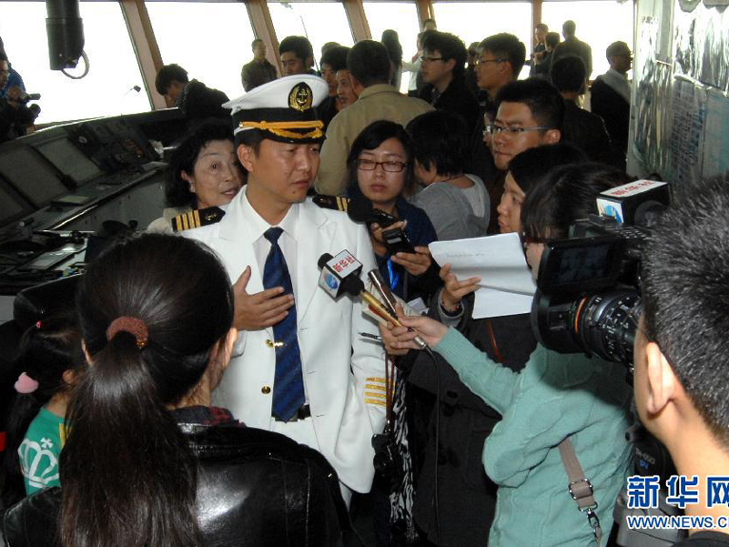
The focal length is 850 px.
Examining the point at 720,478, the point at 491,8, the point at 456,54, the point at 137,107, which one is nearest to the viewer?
the point at 720,478

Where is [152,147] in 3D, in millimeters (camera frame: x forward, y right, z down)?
(6092, -1519, -900)

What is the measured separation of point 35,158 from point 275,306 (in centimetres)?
345

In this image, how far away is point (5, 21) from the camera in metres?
8.74

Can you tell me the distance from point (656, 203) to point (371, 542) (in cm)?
204

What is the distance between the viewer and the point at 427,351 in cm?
209

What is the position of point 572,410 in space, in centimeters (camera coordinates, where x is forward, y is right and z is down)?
(159, 39, 26)

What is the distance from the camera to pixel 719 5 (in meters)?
2.39

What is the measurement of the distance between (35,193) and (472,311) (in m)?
3.34

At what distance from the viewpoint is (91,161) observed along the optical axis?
5.43 m

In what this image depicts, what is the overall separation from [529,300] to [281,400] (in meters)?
0.68

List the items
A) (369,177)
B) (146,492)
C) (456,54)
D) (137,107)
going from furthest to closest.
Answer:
(137,107)
(456,54)
(369,177)
(146,492)

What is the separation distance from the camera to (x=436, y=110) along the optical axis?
343cm

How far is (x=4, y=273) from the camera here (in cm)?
335

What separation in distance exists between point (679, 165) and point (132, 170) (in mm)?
3695

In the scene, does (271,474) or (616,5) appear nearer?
(271,474)

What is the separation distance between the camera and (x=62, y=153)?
5.28 metres

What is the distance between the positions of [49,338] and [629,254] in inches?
56.6

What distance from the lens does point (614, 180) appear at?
5.51 feet

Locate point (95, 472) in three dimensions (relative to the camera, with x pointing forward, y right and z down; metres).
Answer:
(1.21, -0.38, 0.28)

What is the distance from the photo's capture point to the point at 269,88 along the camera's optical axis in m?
2.37

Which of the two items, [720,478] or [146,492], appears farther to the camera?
[146,492]

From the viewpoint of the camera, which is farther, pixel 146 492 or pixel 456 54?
pixel 456 54
